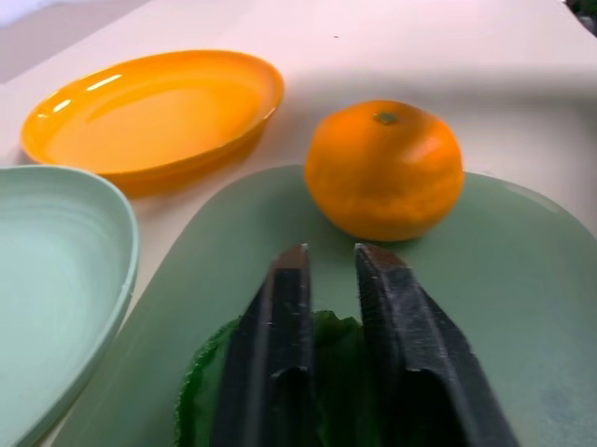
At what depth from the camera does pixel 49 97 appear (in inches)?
11.29

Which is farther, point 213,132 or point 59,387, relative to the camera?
point 213,132

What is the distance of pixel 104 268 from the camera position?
0.561ft

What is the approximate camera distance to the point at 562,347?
12.5 cm

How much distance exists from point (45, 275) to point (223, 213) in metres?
0.088

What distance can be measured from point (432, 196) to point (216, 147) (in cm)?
12.7

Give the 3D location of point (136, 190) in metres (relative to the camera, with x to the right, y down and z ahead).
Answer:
(-0.096, -0.020, 0.217)

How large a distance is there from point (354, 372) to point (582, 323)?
0.102m

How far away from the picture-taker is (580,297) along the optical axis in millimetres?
137

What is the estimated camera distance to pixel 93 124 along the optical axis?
0.285 meters

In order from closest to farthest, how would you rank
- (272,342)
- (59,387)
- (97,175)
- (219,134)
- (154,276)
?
(272,342)
(59,387)
(154,276)
(97,175)
(219,134)

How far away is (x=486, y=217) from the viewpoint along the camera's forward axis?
6.64 inches

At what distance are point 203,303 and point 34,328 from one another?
0.071m

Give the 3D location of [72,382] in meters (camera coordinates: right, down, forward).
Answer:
(-0.077, 0.054, 0.124)

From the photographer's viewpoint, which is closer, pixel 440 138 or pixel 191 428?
pixel 191 428

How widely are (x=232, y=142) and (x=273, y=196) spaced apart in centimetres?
5.0

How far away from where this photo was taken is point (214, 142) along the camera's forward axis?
249 millimetres

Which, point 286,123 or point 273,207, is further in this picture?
point 286,123

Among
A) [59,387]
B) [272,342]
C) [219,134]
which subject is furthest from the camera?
[219,134]

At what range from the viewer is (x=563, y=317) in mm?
132

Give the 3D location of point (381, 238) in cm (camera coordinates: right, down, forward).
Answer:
(3.5, 0.6, 15.6)

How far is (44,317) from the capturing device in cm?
15.5

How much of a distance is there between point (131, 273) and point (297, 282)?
0.101 meters
